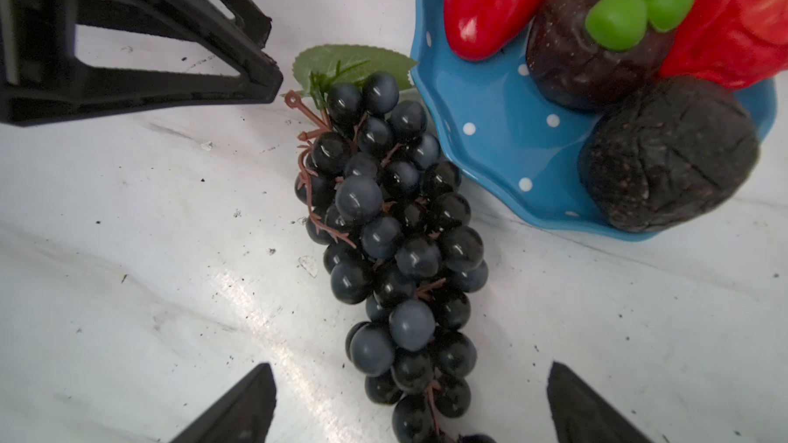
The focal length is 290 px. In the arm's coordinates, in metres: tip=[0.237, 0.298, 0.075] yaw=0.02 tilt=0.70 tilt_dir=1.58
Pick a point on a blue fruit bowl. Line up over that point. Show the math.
Blue fruit bowl: at (512, 138)
Where the gripper would land: (411, 371)
Error right in the image ≈ 0.057 m
Error up in the image ≈ 0.109 m
Image right, in the arm's axes = (cos(yaw), sin(yaw)) = (cos(0.02), sin(0.02)) = (1.000, 0.020)
Image up, in the arm's axes = (-sin(yaw), cos(yaw)) = (-0.020, 1.000)
Move = error right * image right + error up * image up = 0.057 * (1.000, 0.020) + 0.109 * (-0.020, 1.000) = (0.055, 0.110) m
New position = tip + move = (0.237, 0.298) + (0.055, 0.110) = (0.292, 0.408) m
Distance to move = sqrt(0.055^2 + 0.110^2) = 0.123 m
Lined up already (within 0.02 m)? 0.123 >= 0.02, so no
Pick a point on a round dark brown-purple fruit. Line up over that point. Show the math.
Round dark brown-purple fruit: at (669, 155)
Where the gripper would land: (411, 371)
Error right in the image ≈ 0.097 m
Error up in the image ≈ 0.076 m
Image right, in the arm's axes = (cos(yaw), sin(yaw)) = (cos(0.02), sin(0.02)) = (1.000, 0.020)
Image up, in the arm's axes = (-sin(yaw), cos(yaw)) = (-0.020, 1.000)
Move = error right * image right + error up * image up = 0.097 * (1.000, 0.020) + 0.076 * (-0.020, 1.000) = (0.095, 0.078) m
New position = tip + move = (0.237, 0.298) + (0.095, 0.078) = (0.332, 0.376) m
Distance to move = sqrt(0.095^2 + 0.078^2) = 0.123 m
Lined up already (within 0.02 m)? 0.123 >= 0.02, so no
